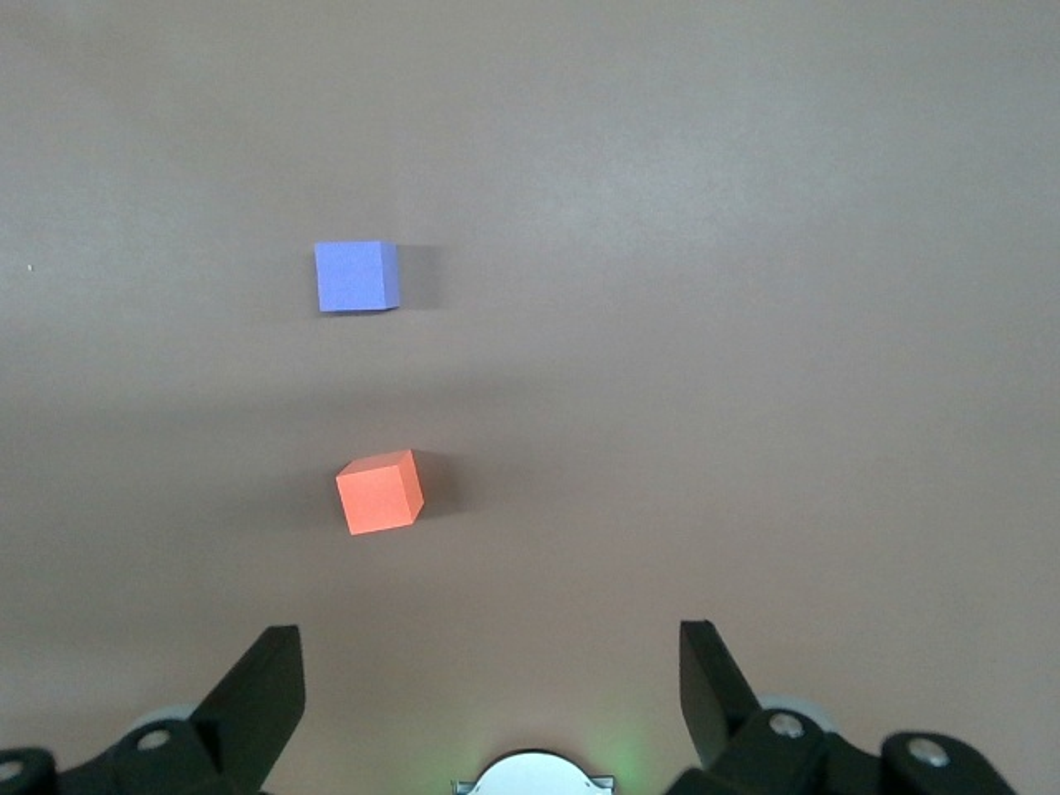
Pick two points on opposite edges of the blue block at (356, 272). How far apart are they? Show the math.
True size ≈ 6.0 cm
Endpoints: (356, 243), (358, 310)
Apparent size = √((358 - 356)² + (310 - 243)²) = 67 px
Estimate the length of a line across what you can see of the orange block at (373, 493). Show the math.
True size ≈ 7.6 cm
Endpoints: (341, 501), (418, 484)
Apparent size = √((418 - 341)² + (501 - 484)²) = 79 px
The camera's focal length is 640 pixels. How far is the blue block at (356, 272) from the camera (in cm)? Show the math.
Distance = focal length × true size / apparent size = 640 × 6.0 / 67 = 57.3 cm
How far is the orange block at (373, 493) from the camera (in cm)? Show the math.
Distance = focal length × true size / apparent size = 640 × 7.6 / 79 = 61.6 cm
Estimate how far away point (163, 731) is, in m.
0.10
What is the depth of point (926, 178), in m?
0.60
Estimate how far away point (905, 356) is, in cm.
63.7
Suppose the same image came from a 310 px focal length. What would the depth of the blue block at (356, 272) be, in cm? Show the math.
Distance = focal length × true size / apparent size = 310 × 6.0 / 67 = 27.8 cm
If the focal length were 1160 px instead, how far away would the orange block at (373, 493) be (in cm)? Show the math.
Distance = focal length × true size / apparent size = 1160 × 7.6 / 79 = 111.6 cm
